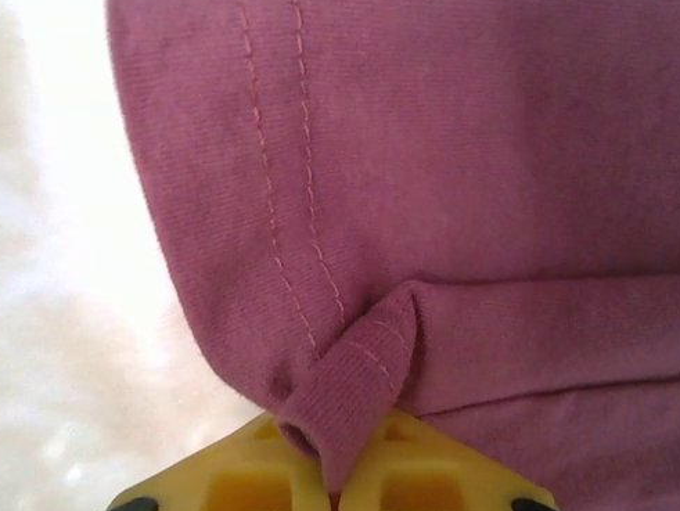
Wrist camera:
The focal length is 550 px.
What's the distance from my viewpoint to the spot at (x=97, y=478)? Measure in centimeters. 10.7 centimeters
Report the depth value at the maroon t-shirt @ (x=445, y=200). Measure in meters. 0.082 meters
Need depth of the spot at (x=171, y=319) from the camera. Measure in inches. 3.7 inches
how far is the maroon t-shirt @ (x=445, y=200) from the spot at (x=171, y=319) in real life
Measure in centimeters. 5.1 centimeters
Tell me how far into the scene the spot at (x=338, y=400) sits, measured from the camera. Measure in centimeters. 6.9 centimeters
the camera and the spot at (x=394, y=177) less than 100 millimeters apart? yes
